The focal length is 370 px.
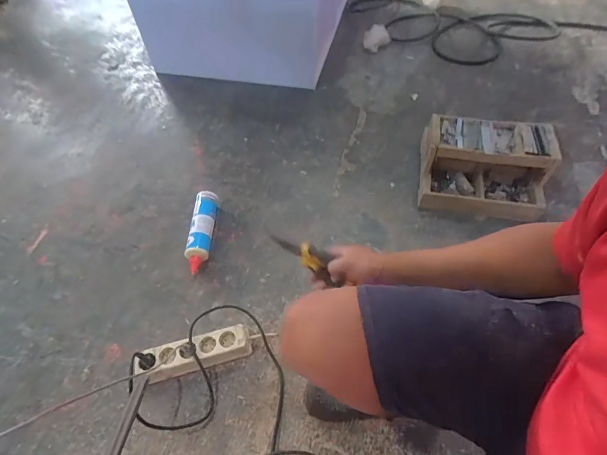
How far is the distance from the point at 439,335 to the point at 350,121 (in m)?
1.10

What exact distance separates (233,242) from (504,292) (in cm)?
74.3

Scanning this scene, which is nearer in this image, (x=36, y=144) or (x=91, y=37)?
(x=36, y=144)

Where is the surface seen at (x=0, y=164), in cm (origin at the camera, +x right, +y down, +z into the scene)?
(-116.8, -24.2, 141.6)

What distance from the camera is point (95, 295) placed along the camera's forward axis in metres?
1.01

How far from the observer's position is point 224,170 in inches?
49.27

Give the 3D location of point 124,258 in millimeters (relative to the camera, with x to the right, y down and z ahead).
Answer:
(-521, 90, 1071)

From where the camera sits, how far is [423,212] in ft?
3.66

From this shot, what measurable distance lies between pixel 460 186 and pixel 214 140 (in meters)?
0.86

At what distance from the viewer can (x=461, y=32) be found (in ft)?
5.91

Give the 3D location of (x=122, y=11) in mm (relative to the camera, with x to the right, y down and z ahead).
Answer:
(-1093, -1308, 2225)

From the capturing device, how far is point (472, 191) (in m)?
1.12

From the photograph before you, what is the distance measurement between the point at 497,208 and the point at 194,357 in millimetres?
911

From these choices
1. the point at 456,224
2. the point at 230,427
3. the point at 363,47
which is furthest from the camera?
the point at 363,47

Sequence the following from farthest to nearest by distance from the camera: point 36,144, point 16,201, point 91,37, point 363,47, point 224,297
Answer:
1. point 91,37
2. point 363,47
3. point 36,144
4. point 16,201
5. point 224,297

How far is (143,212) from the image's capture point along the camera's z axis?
1.17 meters

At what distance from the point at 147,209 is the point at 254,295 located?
489 mm

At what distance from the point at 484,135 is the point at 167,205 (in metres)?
1.02

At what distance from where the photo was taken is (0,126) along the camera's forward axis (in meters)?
1.62

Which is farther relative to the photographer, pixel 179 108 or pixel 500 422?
pixel 179 108

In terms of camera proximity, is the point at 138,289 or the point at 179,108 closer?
the point at 138,289

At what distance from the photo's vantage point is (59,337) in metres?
0.93

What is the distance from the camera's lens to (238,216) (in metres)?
1.13
